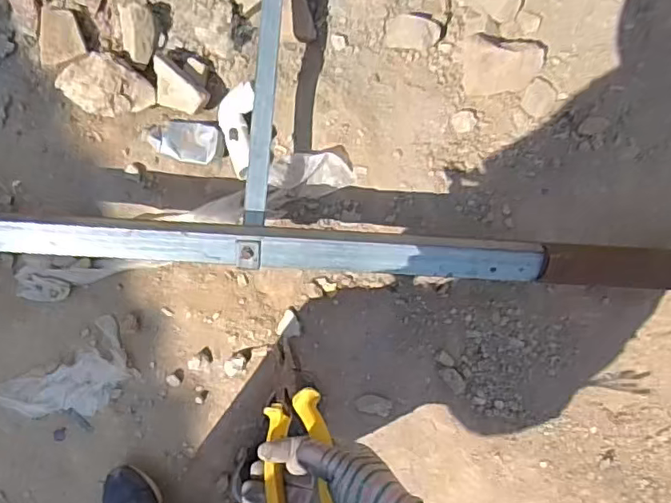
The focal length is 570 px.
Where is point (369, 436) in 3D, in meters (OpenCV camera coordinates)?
(0.069, 0.386, 1.151)

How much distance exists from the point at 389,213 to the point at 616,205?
1.410 ft

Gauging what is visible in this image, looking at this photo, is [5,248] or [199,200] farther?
[199,200]

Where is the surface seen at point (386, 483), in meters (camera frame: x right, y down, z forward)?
(0.039, 0.178, 0.422)

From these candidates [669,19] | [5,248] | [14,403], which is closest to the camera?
[5,248]

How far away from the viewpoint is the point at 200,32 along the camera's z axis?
49.27 inches

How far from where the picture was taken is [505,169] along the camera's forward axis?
4.027 feet

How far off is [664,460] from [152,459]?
1044mm

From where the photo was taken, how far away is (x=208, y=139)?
3.896ft

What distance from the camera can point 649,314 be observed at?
1150 mm

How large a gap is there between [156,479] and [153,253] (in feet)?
1.625

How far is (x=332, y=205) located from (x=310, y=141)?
0.147 m

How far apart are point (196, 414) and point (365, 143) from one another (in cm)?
66.9

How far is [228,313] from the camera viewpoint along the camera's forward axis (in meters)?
1.157

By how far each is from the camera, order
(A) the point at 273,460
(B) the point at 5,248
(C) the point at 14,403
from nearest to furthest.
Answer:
(A) the point at 273,460 < (B) the point at 5,248 < (C) the point at 14,403

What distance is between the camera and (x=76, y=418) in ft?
3.640

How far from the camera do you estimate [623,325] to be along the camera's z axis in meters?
1.164

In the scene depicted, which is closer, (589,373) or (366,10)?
(589,373)

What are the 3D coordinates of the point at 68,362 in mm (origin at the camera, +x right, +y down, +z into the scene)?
(-557, 231, 1105)

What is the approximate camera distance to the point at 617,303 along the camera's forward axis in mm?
1160

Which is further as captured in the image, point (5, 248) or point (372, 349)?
point (372, 349)

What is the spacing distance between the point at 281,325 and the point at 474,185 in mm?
488

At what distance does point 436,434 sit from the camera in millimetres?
1159
